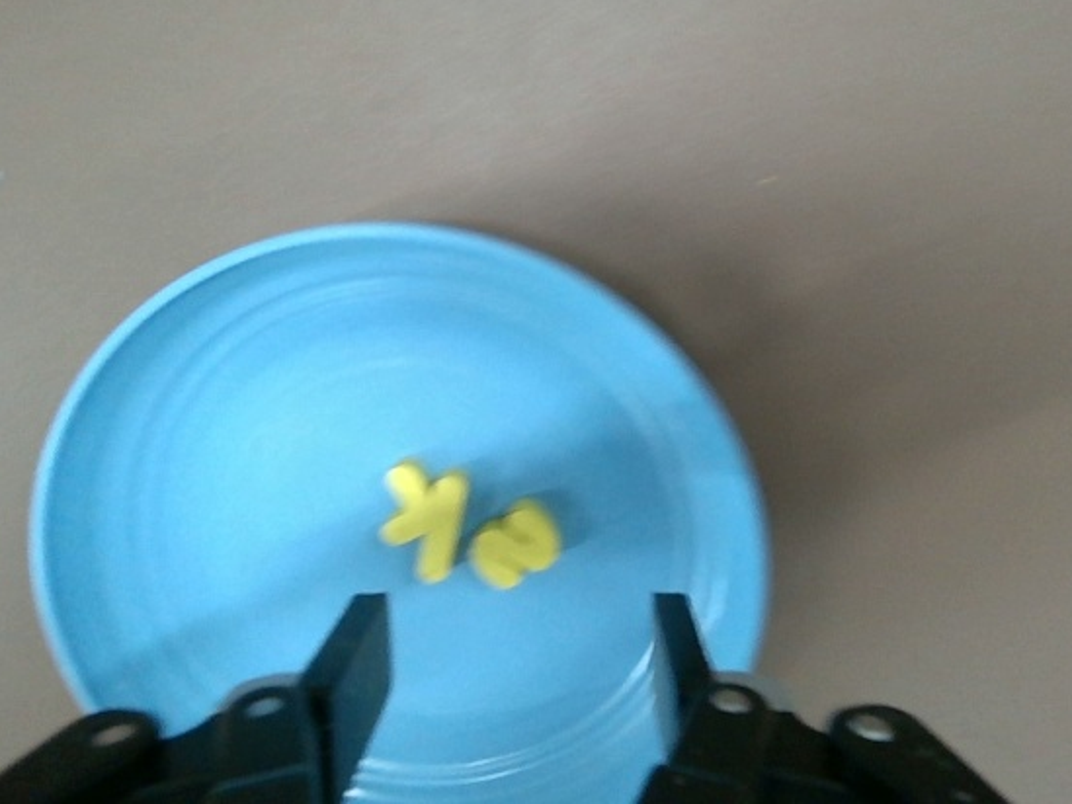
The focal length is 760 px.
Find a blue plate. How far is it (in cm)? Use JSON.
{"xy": [215, 502], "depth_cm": 21.8}
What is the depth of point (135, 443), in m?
0.208
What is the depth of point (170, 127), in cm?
20.1
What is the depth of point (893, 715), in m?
0.106
